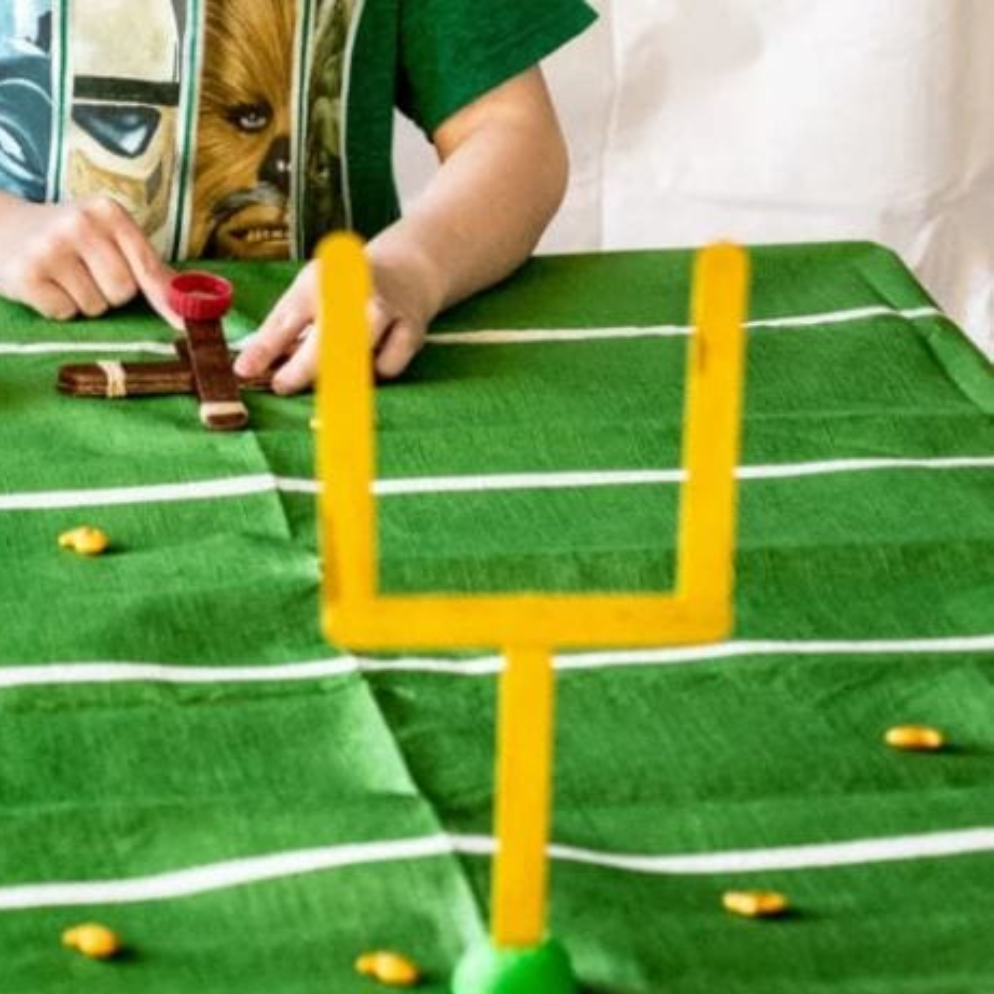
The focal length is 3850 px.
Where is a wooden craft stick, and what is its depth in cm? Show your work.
Pixel: (139, 380)
Edge pixels: (59, 378), (272, 380)
Size in the image = √((272 - 59)² + (380 - 378)²) = 213 px
True size ≈ 9.5 cm
Depth = focal length · true size / size in the image = 3850 · 9.5 / 213 = 171.7 cm
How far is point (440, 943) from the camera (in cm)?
131.8
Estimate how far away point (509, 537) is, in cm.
158.3
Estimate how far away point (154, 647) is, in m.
1.486
